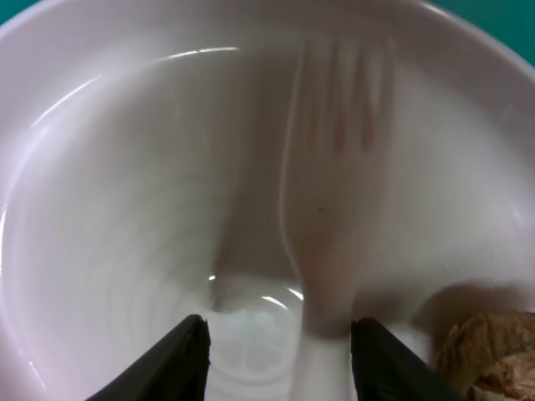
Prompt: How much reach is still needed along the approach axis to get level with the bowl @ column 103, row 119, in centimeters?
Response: The bowl @ column 103, row 119 is 1.9 cm ahead.

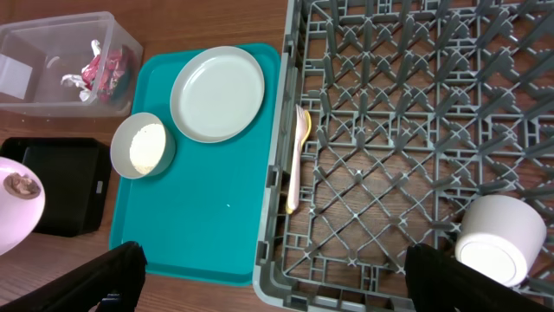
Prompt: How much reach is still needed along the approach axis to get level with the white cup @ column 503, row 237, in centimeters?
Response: The white cup @ column 503, row 237 is 13.6 cm ahead.

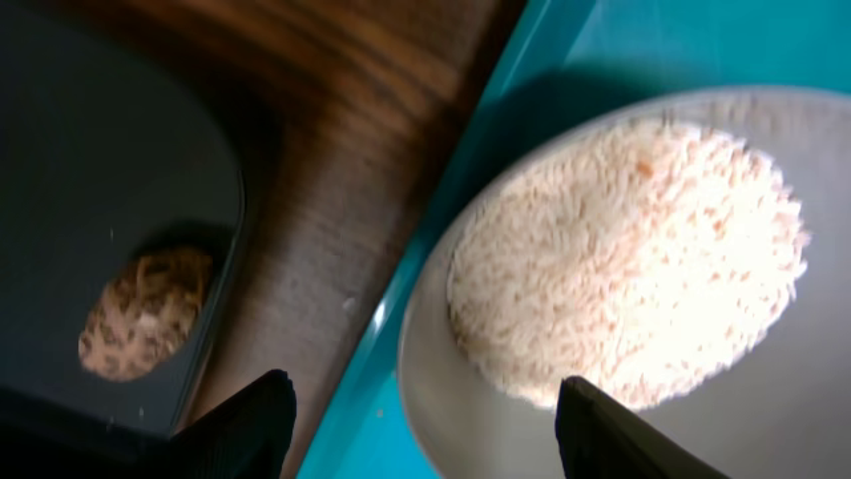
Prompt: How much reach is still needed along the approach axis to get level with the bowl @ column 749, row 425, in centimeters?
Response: The bowl @ column 749, row 425 is 1.5 cm ahead.

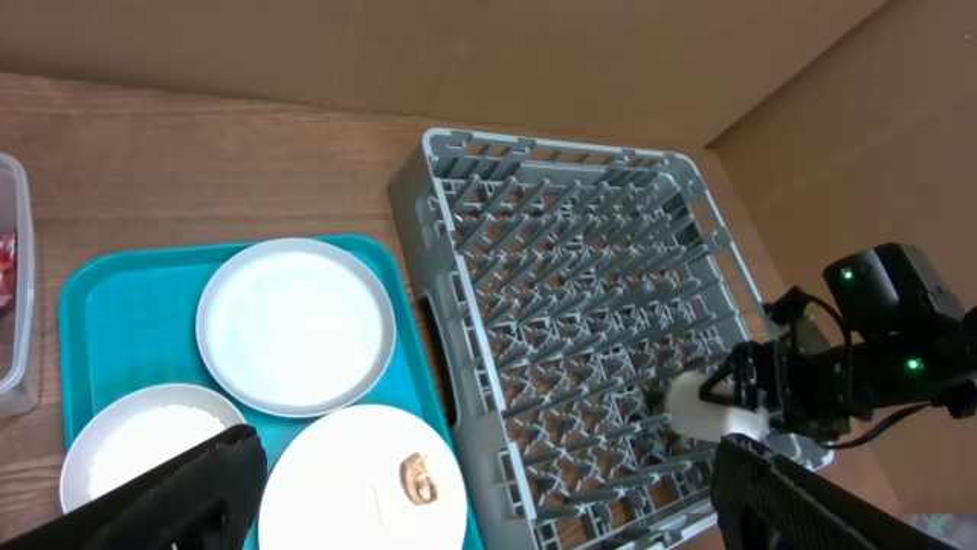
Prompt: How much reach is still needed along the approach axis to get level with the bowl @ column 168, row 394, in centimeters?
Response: The bowl @ column 168, row 394 is 24.2 cm ahead.

